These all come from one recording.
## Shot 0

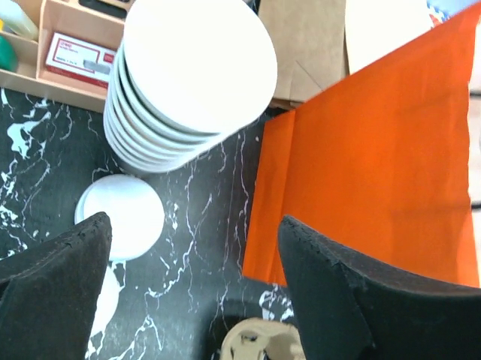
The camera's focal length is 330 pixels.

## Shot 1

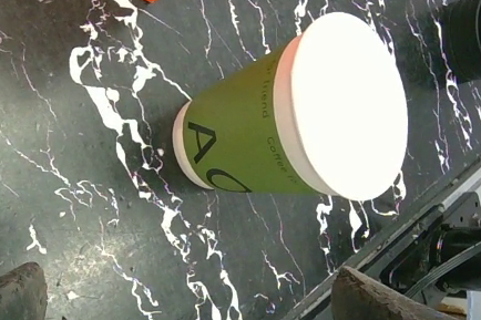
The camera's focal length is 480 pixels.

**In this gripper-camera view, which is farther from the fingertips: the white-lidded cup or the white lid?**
the white lid

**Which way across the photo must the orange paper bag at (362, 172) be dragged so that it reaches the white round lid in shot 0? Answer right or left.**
left

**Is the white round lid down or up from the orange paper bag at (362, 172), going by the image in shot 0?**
up

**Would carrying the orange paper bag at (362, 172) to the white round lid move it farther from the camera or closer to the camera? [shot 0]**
closer

